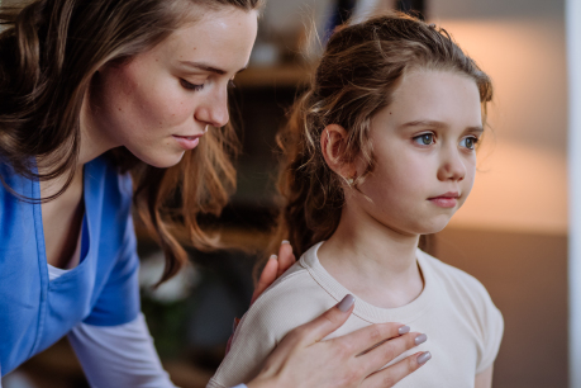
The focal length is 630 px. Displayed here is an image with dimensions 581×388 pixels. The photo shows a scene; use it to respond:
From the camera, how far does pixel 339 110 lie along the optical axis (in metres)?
0.77

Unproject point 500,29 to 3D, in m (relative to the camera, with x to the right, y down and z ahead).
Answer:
(0.49, -0.39, 1.47)

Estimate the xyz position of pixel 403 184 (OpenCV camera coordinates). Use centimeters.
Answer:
(13, -1, 71)

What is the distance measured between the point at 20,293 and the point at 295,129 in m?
0.43

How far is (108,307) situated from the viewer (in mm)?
1107

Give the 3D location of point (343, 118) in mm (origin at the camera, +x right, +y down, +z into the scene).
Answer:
(65, -91, 764)

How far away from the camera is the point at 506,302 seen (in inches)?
58.6

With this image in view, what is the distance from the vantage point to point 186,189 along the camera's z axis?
1.05 m

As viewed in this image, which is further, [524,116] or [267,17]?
[267,17]

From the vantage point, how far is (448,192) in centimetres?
70

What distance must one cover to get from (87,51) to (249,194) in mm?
1405

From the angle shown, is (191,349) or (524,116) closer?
(524,116)

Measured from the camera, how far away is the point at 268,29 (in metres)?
2.11

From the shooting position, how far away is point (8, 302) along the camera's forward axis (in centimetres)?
86

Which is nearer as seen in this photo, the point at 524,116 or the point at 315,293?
the point at 315,293

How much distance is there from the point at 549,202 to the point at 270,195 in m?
0.77

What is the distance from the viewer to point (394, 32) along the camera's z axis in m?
0.77

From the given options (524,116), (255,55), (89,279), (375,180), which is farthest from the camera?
(255,55)

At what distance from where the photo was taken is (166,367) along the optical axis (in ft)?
7.61

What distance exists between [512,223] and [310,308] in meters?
0.90

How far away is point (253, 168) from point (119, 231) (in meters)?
1.07

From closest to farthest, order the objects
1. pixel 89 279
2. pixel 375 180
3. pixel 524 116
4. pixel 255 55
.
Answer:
1. pixel 375 180
2. pixel 89 279
3. pixel 524 116
4. pixel 255 55

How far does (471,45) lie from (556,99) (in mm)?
230
